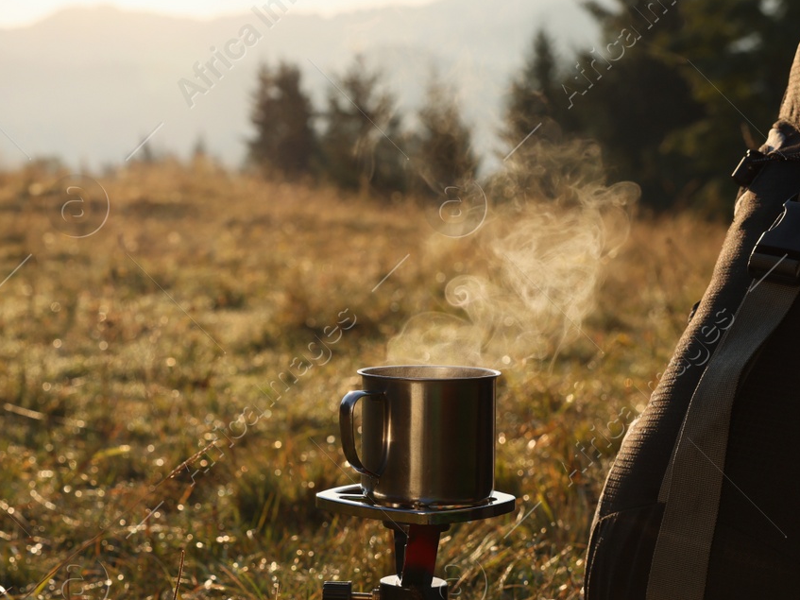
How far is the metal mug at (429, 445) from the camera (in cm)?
192.9
